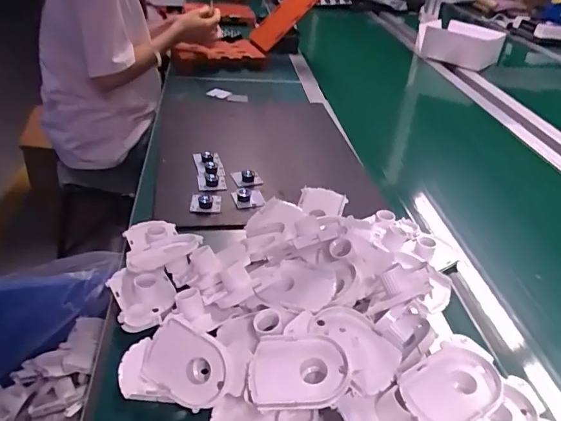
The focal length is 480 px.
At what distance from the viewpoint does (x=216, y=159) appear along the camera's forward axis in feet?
2.696

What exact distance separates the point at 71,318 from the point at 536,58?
5.521 feet

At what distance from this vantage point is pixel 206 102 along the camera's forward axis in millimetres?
1110

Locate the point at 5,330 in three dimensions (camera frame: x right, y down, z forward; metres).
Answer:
(-0.427, 0.187, 0.745)

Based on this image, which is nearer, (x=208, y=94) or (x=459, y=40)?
(x=208, y=94)

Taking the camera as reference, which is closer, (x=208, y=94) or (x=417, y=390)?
(x=417, y=390)

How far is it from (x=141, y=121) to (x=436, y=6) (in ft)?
3.014

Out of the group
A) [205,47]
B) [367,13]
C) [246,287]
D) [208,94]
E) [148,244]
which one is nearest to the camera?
[246,287]

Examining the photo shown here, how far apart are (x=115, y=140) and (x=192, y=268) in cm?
70.5

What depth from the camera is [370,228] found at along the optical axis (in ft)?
2.089

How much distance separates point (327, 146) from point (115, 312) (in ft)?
2.501

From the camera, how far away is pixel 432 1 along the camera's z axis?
4.595 feet

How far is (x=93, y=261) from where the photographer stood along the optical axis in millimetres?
794

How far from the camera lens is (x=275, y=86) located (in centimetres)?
119.5

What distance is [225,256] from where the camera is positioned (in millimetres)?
595

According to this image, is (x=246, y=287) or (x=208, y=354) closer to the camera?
(x=208, y=354)

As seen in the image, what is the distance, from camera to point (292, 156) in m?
1.182

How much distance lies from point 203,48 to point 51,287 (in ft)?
2.363

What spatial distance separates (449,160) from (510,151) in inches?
10.56

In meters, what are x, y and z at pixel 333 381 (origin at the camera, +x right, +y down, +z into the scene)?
(0.045, 0.145, 0.408)

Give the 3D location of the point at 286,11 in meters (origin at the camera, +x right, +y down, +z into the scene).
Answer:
(0.016, -0.488, 1.180)

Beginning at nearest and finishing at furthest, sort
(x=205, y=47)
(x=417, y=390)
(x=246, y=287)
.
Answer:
(x=417, y=390), (x=246, y=287), (x=205, y=47)

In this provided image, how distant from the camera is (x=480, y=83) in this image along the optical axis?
1.359m
